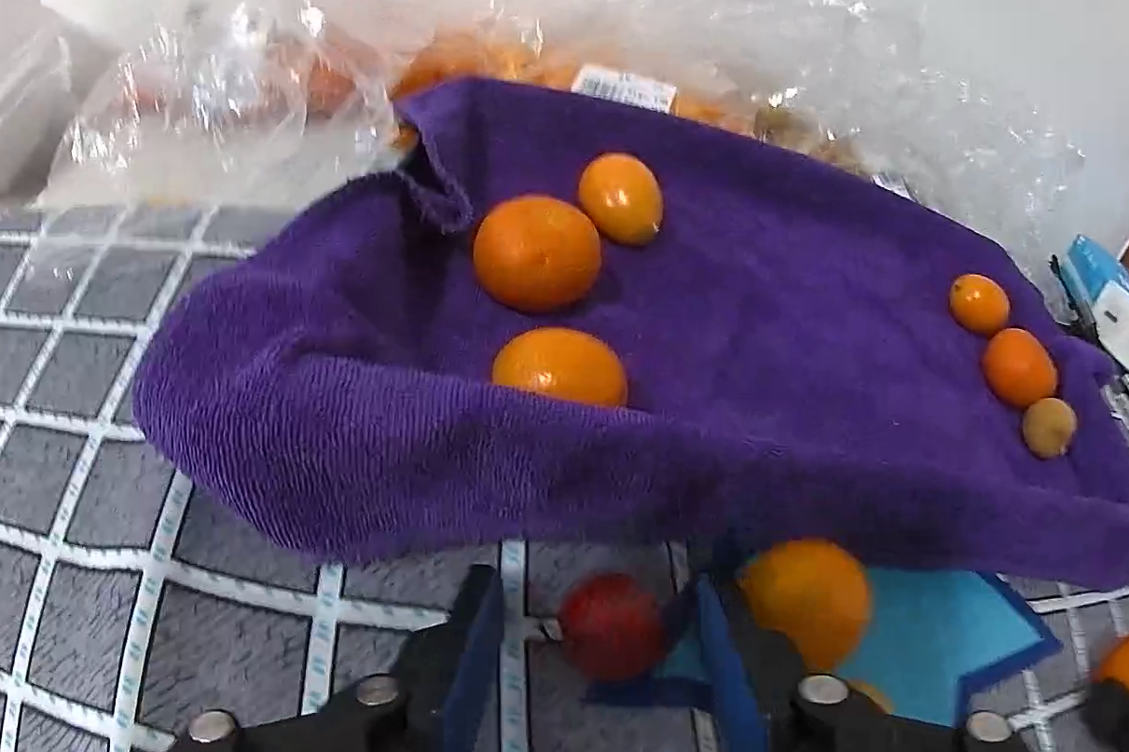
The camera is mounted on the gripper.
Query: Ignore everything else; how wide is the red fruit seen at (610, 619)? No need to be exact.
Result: Something like 21mm.
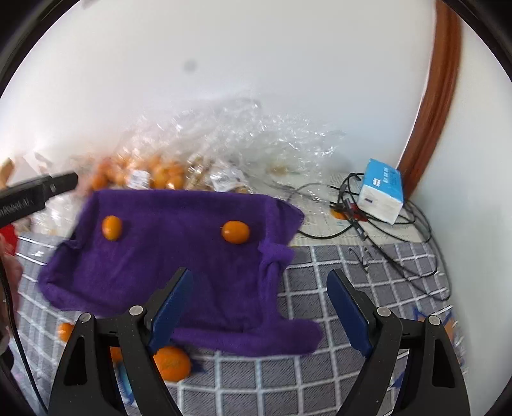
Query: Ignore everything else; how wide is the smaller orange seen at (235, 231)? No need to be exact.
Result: Something like 38mm.
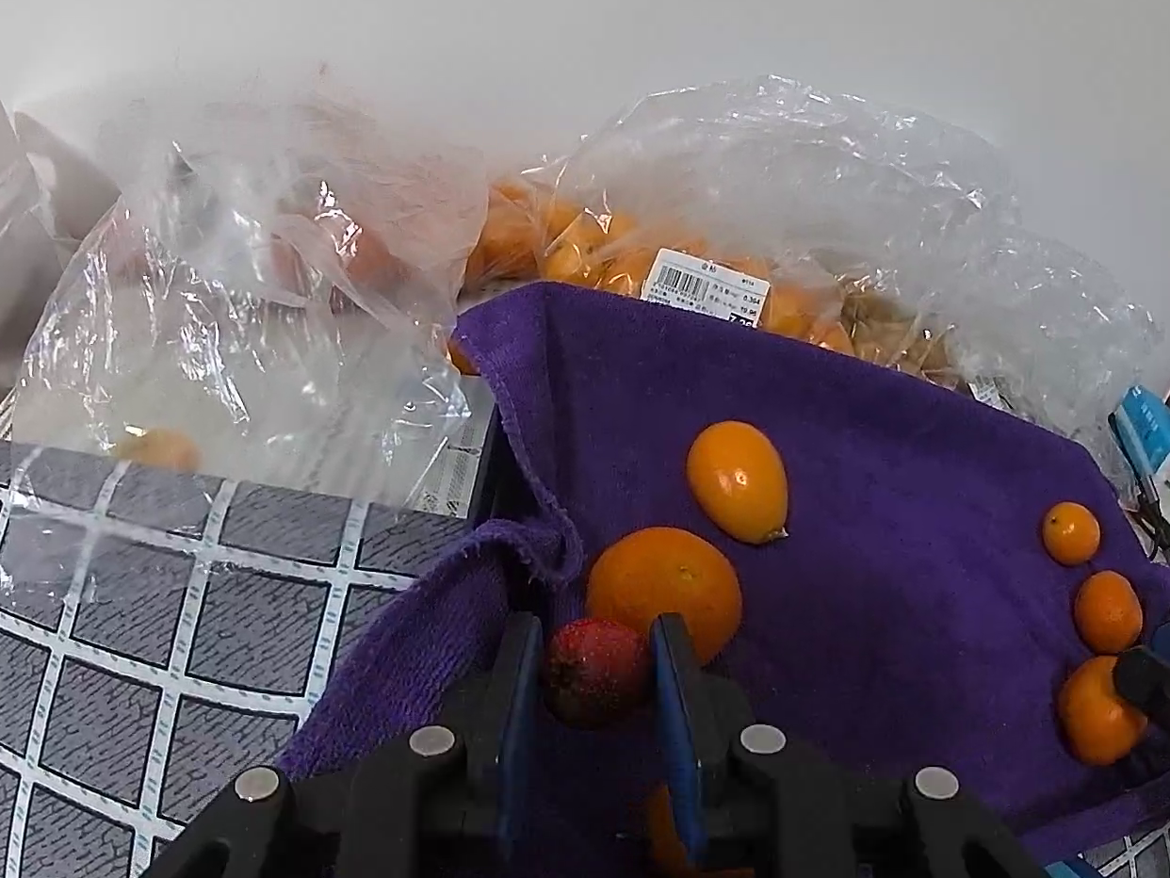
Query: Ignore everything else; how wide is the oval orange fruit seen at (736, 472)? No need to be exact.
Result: Something like 30mm.
